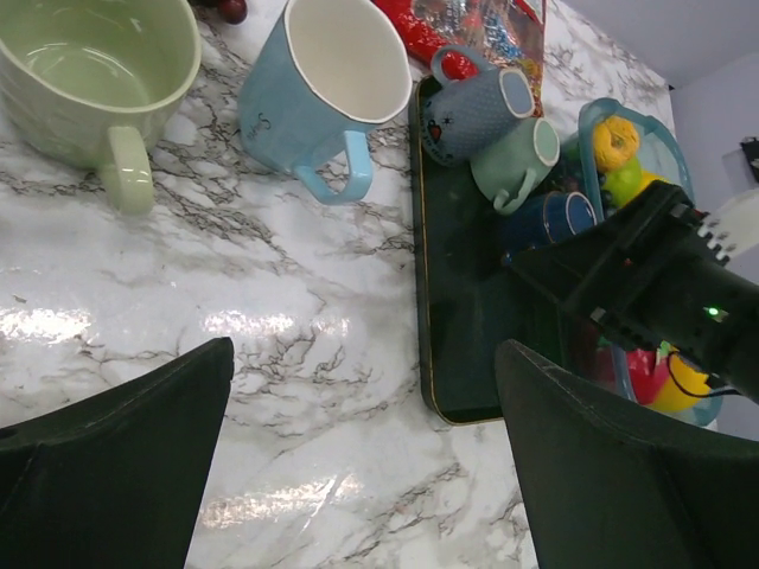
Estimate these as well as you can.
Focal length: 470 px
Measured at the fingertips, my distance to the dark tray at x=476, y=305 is thirty-one centimetres.
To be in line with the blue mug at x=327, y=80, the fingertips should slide three centimetres left.
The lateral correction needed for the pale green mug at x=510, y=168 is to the right.
